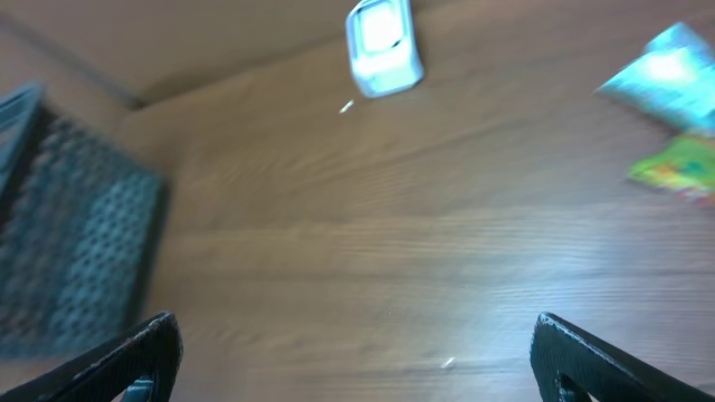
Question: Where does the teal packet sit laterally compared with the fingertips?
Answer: Right by 30.8 centimeters.

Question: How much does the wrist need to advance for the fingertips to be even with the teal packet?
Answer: Approx. 30.5 centimeters.

